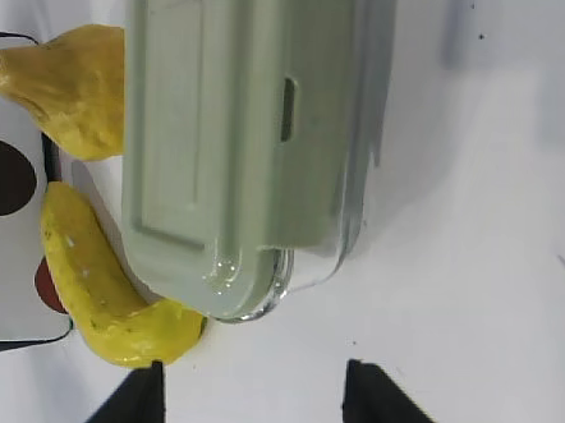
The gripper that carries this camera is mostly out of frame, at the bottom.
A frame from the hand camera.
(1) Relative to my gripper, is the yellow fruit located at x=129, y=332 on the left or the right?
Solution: left
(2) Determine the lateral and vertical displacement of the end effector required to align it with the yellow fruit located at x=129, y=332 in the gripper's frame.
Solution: left 59 millimetres, down 90 millimetres
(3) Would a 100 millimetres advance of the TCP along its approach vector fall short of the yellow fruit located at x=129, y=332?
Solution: yes
